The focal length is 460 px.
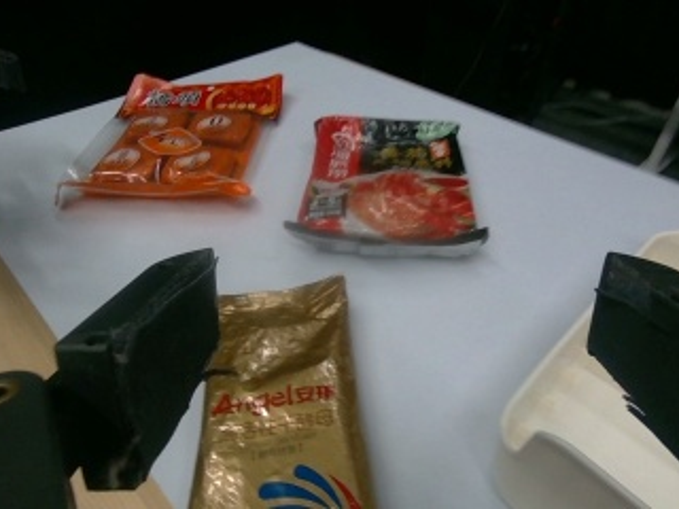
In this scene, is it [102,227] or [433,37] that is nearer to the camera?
[102,227]

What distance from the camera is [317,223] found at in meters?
0.338

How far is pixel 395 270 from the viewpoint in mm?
356

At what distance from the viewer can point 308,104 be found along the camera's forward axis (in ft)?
1.872

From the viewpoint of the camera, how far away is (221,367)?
10.55 inches

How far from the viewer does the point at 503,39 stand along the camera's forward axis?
5.019 ft

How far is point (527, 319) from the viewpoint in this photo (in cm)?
31.9

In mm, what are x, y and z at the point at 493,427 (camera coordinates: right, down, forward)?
(89, 100, 261)

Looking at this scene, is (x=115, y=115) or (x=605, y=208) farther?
(x=115, y=115)

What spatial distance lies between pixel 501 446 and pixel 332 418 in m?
0.083

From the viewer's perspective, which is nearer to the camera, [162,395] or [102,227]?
[162,395]

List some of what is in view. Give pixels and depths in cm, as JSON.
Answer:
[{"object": "gold packet", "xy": [281, 414], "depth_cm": 24.1}, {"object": "tray", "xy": [588, 425], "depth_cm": 25.5}]

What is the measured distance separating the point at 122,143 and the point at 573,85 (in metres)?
2.234

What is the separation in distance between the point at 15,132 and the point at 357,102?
38.6 centimetres

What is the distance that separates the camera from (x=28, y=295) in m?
0.340

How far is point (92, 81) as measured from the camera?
1.132 meters

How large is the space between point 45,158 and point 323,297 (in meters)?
0.358

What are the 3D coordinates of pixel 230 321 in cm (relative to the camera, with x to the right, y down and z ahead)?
(-6.9, 4.3, 29.7)
